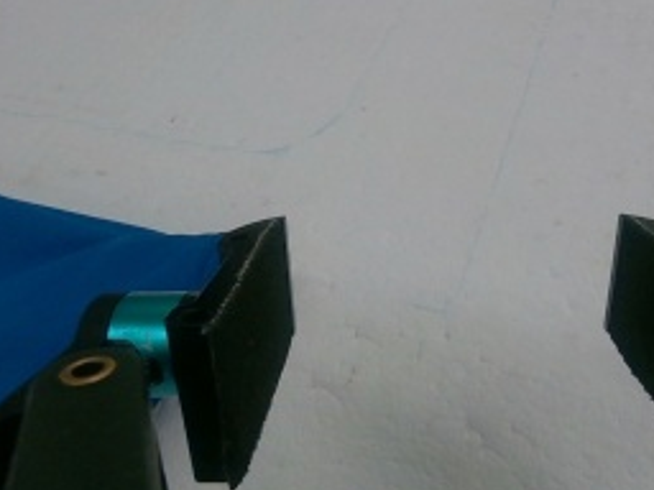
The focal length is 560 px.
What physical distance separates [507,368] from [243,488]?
79 millimetres

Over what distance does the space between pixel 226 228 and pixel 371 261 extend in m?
0.058

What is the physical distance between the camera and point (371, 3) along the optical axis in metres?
0.290

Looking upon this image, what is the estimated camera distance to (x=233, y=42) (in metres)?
0.291

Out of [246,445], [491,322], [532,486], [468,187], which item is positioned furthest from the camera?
[468,187]

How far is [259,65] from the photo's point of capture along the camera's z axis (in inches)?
10.78

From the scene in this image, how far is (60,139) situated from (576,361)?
0.779 ft

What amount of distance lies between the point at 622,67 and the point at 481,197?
0.309 feet

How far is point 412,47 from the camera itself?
259 millimetres

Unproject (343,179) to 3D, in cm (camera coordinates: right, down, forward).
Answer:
(0.7, -2.5, 21.3)

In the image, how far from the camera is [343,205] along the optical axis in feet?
0.672

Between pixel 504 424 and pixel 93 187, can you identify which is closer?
pixel 504 424

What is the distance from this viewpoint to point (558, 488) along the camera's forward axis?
130mm

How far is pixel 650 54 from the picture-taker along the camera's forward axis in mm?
222

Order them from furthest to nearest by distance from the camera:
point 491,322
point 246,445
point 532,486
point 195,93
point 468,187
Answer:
1. point 195,93
2. point 468,187
3. point 491,322
4. point 532,486
5. point 246,445

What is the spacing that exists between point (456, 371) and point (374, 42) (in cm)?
17.5

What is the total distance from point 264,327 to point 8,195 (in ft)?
0.658

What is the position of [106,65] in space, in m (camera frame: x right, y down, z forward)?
(-0.111, -0.092, 0.301)

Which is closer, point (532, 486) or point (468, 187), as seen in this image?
point (532, 486)

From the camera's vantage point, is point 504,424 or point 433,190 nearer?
point 504,424

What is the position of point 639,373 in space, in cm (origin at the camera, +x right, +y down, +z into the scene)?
(5.4, 2.2, 9.0)

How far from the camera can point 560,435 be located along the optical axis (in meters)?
0.138

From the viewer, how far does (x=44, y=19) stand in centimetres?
34.7
